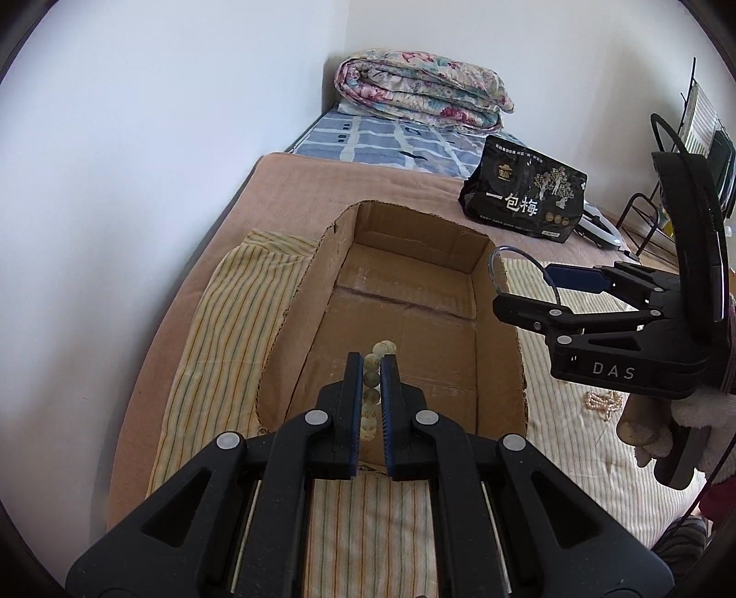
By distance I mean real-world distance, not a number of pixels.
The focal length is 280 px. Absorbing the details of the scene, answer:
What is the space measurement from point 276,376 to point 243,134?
42.0 centimetres

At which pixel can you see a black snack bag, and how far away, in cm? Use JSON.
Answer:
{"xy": [525, 203], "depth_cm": 42.4}

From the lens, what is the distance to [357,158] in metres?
0.618

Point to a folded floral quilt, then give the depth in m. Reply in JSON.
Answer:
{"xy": [423, 88], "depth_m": 0.901}

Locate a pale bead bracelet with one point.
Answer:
(371, 377)

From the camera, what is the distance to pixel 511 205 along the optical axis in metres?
0.425

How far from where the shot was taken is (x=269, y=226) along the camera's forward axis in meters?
0.363

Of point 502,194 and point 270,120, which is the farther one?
point 270,120

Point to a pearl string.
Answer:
(603, 400)

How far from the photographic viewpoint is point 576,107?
1160mm

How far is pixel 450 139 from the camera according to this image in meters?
0.902

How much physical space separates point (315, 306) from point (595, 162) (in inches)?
88.54

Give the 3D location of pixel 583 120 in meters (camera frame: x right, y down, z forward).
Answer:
(1.420, -1.126, 1.210)

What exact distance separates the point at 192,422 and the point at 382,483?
15.8 centimetres

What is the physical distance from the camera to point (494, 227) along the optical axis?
45.3 cm

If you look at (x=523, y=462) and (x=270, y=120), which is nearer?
(x=523, y=462)

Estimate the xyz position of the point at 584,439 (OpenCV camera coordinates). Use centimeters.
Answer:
(22.6, 15.7, 20.1)

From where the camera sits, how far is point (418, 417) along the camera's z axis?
7.5cm

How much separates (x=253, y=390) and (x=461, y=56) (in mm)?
1721

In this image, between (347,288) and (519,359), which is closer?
(519,359)

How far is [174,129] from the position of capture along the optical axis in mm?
219

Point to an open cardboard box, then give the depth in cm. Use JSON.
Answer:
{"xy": [414, 216], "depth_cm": 31.3}
